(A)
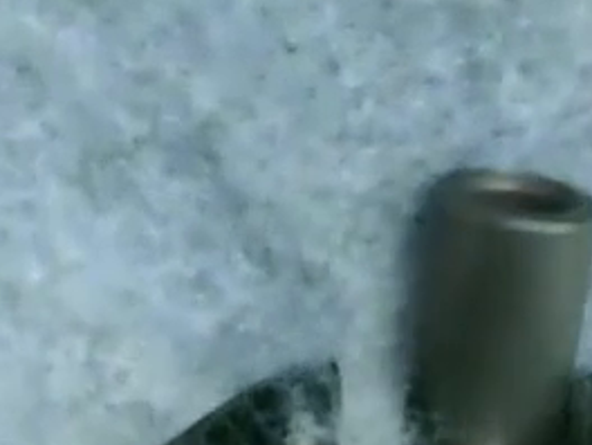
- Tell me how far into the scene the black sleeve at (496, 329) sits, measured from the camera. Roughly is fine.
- I'd say 102mm.
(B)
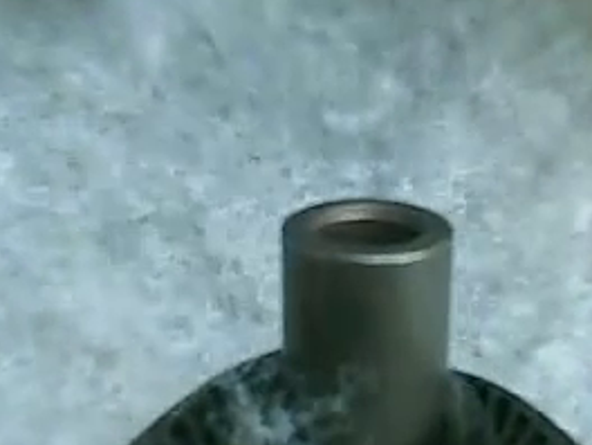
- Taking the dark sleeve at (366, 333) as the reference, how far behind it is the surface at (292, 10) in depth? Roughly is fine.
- It's 56mm farther away.
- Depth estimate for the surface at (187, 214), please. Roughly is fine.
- Around 165mm.
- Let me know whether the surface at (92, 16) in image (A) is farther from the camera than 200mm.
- no
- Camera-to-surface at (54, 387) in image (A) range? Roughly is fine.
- It's 125mm away.
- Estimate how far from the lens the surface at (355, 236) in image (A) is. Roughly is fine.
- About 115mm from the camera.
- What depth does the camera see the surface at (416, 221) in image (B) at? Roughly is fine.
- Roughly 112mm from the viewpoint.
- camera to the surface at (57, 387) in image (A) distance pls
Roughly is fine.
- Its depth is about 125mm.
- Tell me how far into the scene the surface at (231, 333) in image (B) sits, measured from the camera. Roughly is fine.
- 167mm or so.
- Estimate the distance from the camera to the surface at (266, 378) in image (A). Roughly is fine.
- Depth: 121mm.
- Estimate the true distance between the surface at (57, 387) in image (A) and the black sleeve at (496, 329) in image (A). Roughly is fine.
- Estimated: 54mm.
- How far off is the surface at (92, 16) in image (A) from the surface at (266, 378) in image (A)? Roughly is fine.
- 45mm
